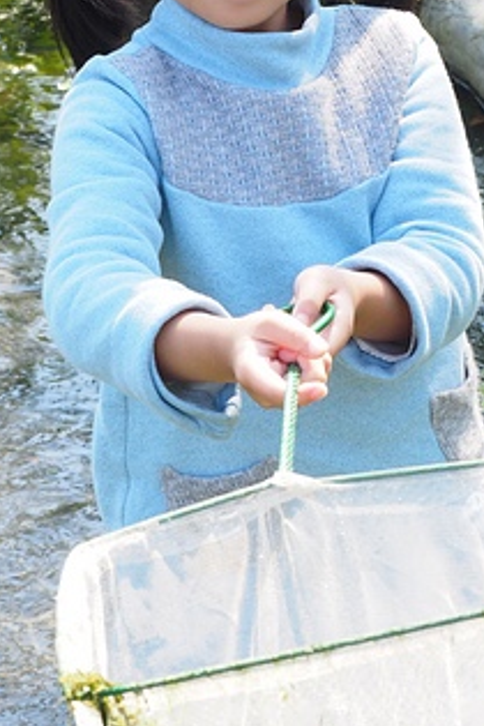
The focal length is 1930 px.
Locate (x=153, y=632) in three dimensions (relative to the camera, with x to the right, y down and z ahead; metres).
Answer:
(-0.09, 0.29, 2.05)

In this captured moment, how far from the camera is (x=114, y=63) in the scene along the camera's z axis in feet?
7.37

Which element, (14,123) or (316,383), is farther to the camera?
(14,123)

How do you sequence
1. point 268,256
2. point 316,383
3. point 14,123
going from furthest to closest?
point 14,123 > point 268,256 > point 316,383

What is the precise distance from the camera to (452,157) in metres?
2.26

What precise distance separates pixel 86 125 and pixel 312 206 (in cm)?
27

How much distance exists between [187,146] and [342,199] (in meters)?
0.19

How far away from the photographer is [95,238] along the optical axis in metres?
2.06

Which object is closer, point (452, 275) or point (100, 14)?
point (452, 275)

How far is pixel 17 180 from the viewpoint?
5138 millimetres

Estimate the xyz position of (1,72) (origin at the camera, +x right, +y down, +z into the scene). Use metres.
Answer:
(-0.73, -0.88, 5.90)

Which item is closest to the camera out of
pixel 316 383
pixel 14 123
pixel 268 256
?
pixel 316 383

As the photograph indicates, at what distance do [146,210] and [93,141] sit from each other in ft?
0.36

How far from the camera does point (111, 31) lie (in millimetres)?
2533

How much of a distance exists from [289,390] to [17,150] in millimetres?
3636

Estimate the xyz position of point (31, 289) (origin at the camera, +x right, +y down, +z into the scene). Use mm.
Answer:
(-493, -172, 4536)

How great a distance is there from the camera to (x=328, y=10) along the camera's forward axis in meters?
2.37

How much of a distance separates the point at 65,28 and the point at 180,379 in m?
0.74

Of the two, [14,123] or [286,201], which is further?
[14,123]

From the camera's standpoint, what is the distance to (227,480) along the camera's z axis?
2.16m

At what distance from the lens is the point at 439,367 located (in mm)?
2245

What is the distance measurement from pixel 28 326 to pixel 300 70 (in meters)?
2.18

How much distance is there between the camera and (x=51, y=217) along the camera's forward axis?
85.2 inches
